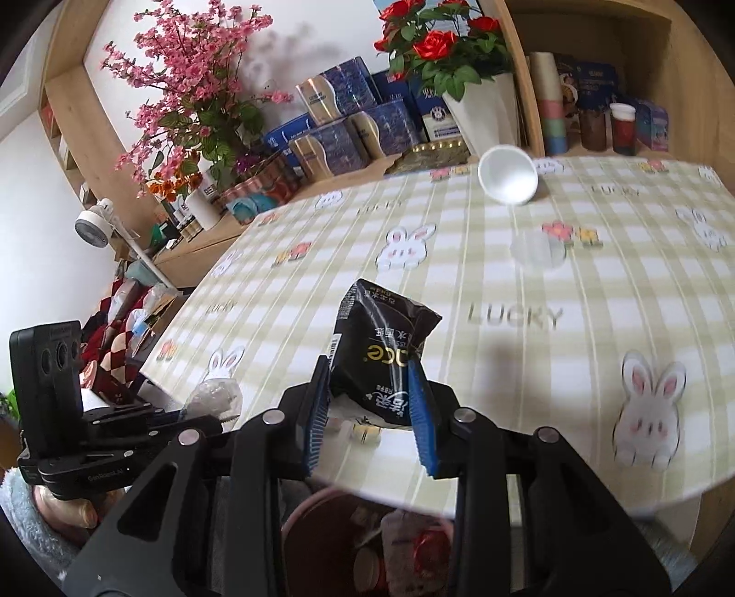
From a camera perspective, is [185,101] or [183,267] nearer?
[185,101]

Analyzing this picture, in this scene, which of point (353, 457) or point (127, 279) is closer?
point (353, 457)

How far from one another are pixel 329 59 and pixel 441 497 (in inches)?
43.49

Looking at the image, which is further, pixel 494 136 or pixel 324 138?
pixel 324 138

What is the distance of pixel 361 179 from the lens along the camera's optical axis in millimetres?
736

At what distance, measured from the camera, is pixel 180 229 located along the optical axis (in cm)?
115.7

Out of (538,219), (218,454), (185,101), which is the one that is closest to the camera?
(218,454)

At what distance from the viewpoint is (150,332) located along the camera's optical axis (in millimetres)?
1024

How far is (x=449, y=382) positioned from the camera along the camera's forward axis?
0.22 m

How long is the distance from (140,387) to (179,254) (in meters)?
0.98

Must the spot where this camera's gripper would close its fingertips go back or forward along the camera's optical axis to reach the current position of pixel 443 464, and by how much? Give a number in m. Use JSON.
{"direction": "back", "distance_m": 0.066}

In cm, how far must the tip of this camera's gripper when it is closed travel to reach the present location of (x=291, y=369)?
19.8

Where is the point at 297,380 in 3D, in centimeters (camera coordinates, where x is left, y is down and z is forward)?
(7.5, 9.2, 28.6)

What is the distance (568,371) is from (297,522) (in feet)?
1.28

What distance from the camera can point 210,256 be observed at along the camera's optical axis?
1.09 metres

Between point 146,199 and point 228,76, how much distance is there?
1.29 m

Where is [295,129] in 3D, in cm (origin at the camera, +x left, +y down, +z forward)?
(25.9, -58.9, 86.4)

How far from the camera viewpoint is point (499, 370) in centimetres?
20.9

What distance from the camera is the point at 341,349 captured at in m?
0.12

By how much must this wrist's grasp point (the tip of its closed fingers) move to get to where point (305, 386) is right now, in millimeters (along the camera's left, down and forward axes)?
(24, -3, -31)

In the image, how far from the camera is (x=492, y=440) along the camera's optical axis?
6.6cm

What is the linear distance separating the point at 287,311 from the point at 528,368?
11.96 inches

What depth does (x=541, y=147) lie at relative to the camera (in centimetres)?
43.4

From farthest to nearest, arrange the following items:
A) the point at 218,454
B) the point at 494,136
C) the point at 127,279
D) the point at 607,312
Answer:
the point at 127,279
the point at 494,136
the point at 607,312
the point at 218,454

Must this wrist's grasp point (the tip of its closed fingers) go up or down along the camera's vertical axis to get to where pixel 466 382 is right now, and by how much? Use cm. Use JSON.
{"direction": "down", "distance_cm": 3.6}

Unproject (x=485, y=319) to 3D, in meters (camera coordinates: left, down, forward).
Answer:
(-0.110, 0.024, 0.249)

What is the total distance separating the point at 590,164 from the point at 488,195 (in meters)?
0.23
